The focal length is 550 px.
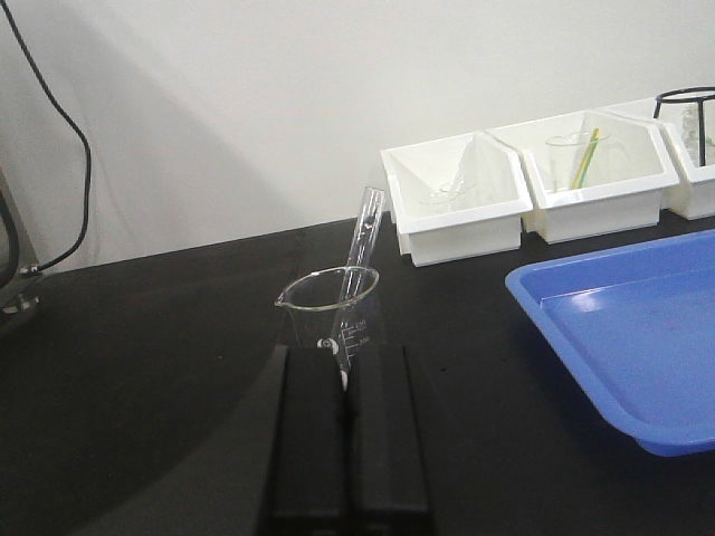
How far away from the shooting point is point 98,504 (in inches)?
15.76

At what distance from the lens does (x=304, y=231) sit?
91.9 cm

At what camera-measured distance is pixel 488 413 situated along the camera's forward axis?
1.318ft

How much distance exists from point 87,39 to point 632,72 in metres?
0.836

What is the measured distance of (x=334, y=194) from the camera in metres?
0.925

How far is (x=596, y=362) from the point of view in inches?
16.70

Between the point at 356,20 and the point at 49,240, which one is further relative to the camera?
the point at 49,240

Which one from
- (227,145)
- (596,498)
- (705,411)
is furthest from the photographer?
(227,145)

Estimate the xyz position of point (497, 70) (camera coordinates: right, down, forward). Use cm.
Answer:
(24.3, -27.7, 84.7)

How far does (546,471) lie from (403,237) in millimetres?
397

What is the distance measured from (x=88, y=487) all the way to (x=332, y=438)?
0.410 metres

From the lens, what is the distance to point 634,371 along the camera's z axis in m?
0.406

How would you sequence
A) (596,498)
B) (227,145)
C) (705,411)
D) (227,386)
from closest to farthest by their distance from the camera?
(596,498)
(705,411)
(227,386)
(227,145)

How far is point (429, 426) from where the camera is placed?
0.090 metres

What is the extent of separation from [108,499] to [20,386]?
26.8 cm

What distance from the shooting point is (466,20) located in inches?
32.41

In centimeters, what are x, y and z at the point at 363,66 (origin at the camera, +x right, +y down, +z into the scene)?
(3.7, -28.5, 85.1)

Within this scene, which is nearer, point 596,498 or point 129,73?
point 596,498

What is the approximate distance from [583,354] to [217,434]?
1.358ft

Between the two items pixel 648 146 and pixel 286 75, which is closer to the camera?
pixel 648 146

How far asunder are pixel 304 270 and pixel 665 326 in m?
0.435

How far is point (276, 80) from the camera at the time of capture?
86.3cm

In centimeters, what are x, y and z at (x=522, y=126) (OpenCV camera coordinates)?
(27.0, -18.3, 81.3)
